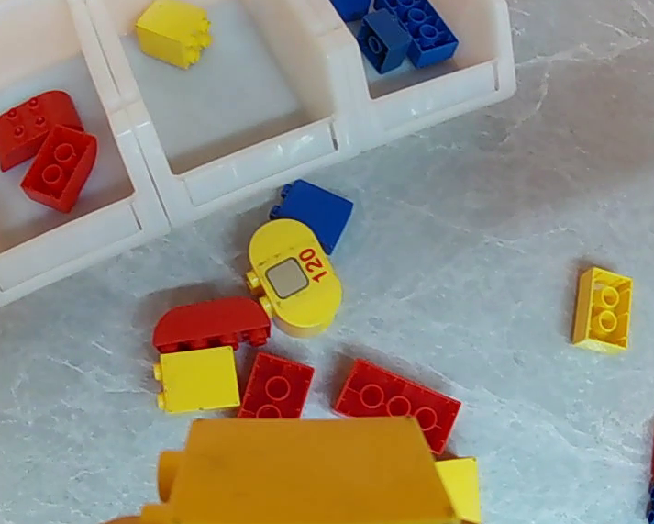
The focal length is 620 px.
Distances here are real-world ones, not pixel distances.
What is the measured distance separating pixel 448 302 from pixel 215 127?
7.27 inches

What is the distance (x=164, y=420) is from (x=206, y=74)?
229mm

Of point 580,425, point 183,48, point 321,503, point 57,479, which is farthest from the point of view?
point 183,48

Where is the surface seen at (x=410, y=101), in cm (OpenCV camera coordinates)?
(5.1, -9.6, 36.2)

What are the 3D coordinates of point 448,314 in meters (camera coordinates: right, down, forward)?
(0.073, 0.032, 0.366)

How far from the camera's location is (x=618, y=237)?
394mm

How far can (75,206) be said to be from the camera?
366mm

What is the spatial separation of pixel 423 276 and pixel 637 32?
1.038 ft

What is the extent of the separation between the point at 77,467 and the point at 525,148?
35.4 centimetres

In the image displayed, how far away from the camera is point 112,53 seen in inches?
12.38

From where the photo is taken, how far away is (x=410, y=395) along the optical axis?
330 mm

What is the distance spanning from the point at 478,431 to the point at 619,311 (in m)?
0.119

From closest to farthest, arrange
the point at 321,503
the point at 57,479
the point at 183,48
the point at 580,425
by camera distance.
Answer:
the point at 321,503 → the point at 57,479 → the point at 580,425 → the point at 183,48

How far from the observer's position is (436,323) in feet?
1.195

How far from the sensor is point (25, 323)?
0.340m

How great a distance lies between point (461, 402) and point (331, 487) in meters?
0.288

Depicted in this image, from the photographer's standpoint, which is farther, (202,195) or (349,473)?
(202,195)

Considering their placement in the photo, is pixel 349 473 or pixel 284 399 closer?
pixel 349 473

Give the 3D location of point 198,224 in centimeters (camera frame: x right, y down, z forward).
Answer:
(-7.8, -2.3, 37.0)

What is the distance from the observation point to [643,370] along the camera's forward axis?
366mm

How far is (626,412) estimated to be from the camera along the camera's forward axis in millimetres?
355

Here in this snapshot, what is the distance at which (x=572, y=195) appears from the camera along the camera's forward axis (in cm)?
40.1

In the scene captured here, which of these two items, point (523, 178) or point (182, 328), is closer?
point (182, 328)
